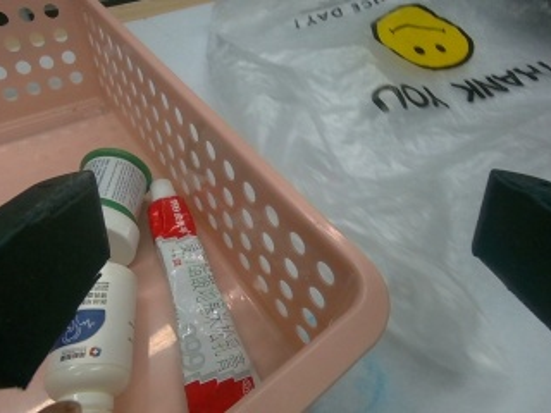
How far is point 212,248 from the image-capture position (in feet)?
0.682

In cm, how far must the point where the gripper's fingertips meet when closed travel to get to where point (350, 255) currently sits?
2.8

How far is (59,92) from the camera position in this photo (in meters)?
0.277

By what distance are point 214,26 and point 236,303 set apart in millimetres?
323

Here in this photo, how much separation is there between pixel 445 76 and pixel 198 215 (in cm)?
28.1

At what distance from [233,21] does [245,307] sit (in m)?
0.336

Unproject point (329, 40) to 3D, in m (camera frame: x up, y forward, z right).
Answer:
(0.171, 0.384, 0.056)

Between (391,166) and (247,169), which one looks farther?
(391,166)

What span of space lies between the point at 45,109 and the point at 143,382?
0.726 feet

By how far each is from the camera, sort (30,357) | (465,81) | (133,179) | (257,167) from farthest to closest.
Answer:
(465,81) → (133,179) → (257,167) → (30,357)

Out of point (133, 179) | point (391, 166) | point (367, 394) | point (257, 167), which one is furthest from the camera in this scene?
point (391, 166)

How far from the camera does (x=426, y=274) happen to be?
209 mm

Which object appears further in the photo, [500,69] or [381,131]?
[500,69]

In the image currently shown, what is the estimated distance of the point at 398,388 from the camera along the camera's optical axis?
16.8 cm

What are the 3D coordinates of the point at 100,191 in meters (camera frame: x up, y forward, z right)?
(0.007, 0.184, -0.087)

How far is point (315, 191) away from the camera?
0.247 m

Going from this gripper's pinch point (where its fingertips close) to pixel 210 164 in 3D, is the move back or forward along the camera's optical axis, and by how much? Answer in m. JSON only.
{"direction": "forward", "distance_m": 0.062}

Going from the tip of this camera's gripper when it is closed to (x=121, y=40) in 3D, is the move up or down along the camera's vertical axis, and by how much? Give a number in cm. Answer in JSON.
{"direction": "up", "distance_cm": 8.8}

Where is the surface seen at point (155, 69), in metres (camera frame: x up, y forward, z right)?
(0.066, 0.181, -0.058)

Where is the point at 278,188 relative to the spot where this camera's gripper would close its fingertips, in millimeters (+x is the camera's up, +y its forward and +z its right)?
(2, 25, -3)

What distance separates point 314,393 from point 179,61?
1.087ft

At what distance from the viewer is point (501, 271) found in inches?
3.10

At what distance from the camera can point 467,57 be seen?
385 millimetres

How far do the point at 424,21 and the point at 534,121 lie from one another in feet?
0.629

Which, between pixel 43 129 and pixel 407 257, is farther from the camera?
pixel 43 129

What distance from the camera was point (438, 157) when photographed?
10.86 inches

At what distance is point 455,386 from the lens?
0.170 m
